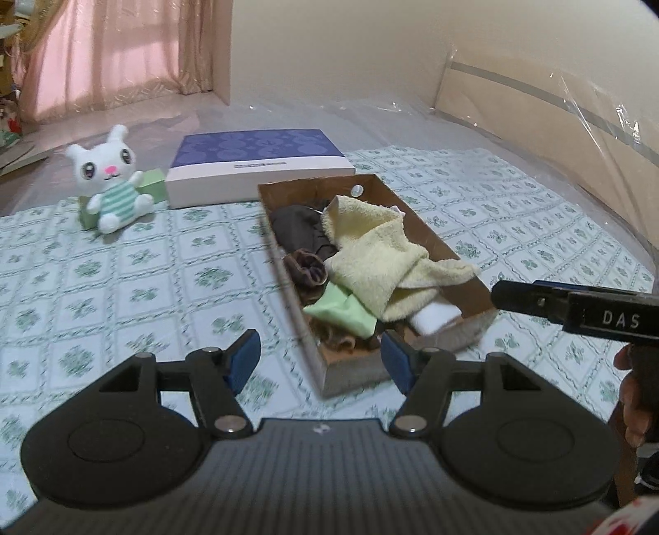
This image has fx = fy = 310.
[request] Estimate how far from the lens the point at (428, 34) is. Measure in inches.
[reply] 51.6in
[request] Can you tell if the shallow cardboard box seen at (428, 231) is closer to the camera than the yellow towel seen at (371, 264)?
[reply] No
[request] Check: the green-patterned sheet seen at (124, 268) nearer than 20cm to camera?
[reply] No
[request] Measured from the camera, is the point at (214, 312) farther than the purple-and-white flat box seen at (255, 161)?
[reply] No
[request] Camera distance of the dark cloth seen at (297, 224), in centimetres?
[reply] 43.2cm
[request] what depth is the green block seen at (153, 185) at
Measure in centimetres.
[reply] 50.9cm
